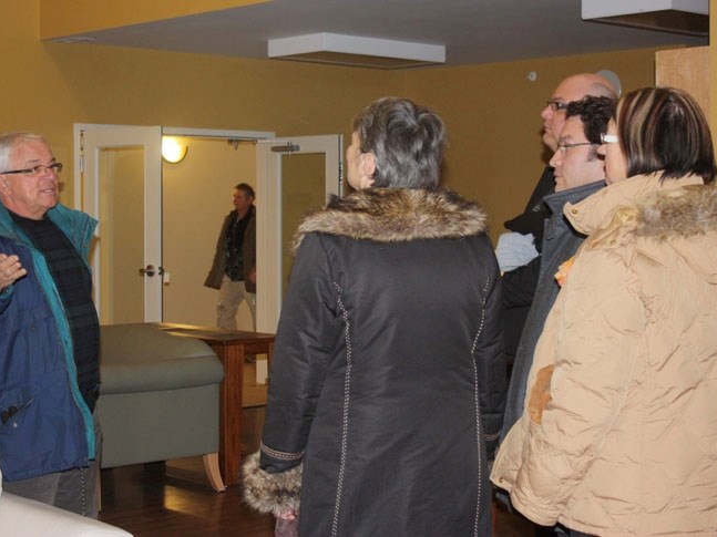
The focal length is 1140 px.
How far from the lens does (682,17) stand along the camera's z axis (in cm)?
588

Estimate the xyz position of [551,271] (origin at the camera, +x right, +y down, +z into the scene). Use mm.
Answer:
(481, 8, 2852)

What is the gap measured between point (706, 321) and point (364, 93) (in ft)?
26.8

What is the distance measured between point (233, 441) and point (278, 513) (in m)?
3.53

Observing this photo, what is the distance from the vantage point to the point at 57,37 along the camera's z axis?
8262 millimetres

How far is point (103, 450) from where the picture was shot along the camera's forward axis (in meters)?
5.54

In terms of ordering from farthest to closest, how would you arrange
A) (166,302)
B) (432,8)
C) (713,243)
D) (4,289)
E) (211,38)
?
(166,302) > (211,38) > (432,8) > (4,289) > (713,243)

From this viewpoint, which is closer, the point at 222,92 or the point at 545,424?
the point at 545,424

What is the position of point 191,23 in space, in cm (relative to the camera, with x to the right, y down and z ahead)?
(-110, -162, 750)

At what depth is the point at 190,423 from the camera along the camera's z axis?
5.89m

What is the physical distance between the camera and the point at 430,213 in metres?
2.55

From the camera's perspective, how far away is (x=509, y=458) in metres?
2.55

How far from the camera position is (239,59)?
940cm

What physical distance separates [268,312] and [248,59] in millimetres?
2134

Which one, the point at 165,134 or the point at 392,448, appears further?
the point at 165,134

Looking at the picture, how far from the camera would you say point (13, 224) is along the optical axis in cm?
331

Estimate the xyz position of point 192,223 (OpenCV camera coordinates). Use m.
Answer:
(-1.74, -0.47, 11.85)

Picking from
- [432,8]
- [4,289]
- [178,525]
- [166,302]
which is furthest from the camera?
[166,302]

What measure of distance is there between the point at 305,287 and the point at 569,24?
5.54 metres

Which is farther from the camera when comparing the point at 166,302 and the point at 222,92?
the point at 166,302

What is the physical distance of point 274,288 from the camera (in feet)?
31.7

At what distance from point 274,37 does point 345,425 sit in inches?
236

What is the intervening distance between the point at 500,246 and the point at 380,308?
3.38ft
